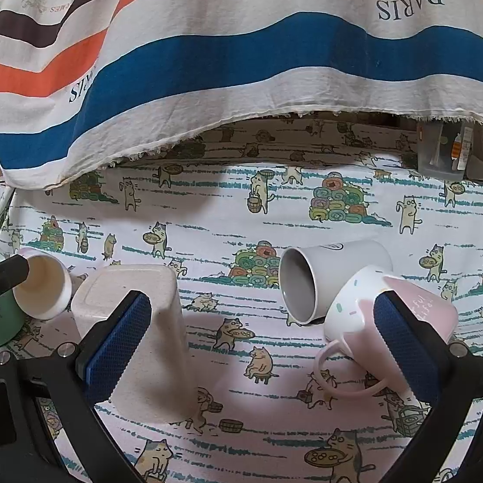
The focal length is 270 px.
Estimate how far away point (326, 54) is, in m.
0.228
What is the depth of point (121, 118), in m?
0.235
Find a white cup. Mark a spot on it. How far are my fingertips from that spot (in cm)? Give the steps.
Where the fingertips would meet: at (265, 288), depth ≈ 12.9 cm
White cup: at (308, 293), depth ≈ 30.7 cm
Forward = object depth - fingertip depth = 30.7 - 12.9 = 17.8 cm
Right of the fingertips ≈ 5.2 cm
Down from the fingertips ≈ 5.7 cm
Straight-line distance = √(forward² + right² + down²) = √(17.8² + 5.2² + 5.7²) = 19.4 cm
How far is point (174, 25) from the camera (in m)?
0.215
